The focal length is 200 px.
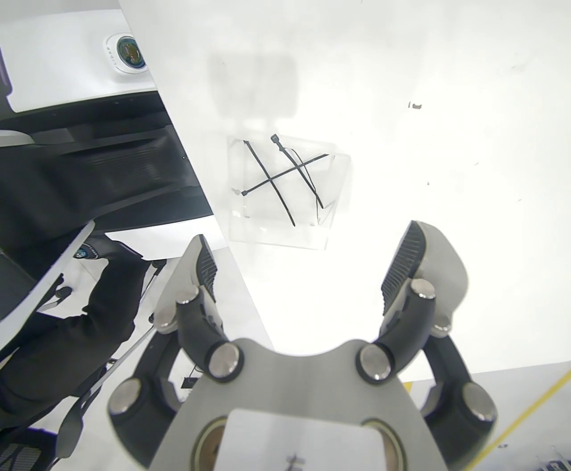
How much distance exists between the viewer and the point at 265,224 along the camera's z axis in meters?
0.223

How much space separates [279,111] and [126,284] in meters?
0.833

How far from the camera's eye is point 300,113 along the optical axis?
172 millimetres

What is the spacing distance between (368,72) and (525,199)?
22.2 cm

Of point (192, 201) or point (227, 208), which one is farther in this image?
point (192, 201)

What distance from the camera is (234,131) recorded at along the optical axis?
177mm

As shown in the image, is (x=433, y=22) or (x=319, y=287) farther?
(x=319, y=287)

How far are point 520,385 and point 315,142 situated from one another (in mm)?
3127

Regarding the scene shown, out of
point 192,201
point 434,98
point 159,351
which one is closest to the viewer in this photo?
point 159,351

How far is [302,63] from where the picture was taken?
6.14 inches

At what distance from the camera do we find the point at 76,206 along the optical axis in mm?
440

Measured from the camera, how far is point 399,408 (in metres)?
0.050

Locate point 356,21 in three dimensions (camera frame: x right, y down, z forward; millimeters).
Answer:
(39, -145, 145)

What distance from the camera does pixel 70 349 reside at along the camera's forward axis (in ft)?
1.852

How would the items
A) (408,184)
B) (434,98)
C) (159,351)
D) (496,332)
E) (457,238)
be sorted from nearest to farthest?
1. (159,351)
2. (434,98)
3. (408,184)
4. (457,238)
5. (496,332)

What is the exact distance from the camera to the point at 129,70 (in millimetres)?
384

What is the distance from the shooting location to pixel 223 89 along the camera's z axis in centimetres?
16.2

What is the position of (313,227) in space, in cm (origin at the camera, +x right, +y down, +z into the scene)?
(1.3, 0.8, 22.8)

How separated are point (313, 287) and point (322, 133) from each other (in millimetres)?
196

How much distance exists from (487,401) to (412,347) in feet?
0.081

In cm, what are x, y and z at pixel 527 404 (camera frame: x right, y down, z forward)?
(237.7, 194.5, 206.6)

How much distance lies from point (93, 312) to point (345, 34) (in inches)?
36.49
